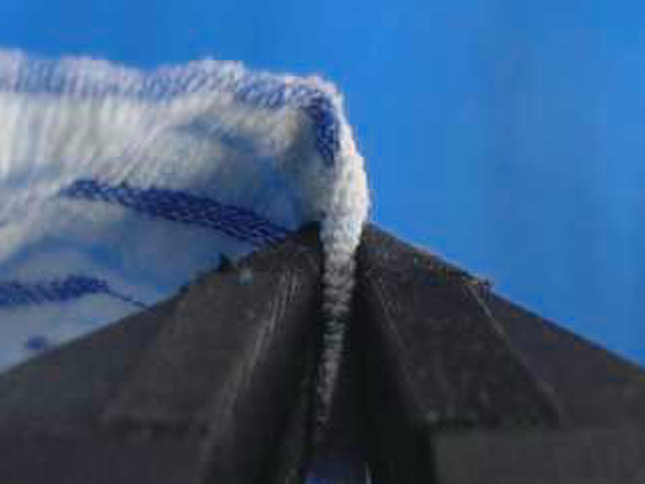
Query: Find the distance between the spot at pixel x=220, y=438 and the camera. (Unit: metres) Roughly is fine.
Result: 0.09
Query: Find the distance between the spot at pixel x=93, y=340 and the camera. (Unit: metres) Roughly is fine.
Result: 0.11
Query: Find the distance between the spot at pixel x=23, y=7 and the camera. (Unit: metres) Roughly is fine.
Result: 0.31
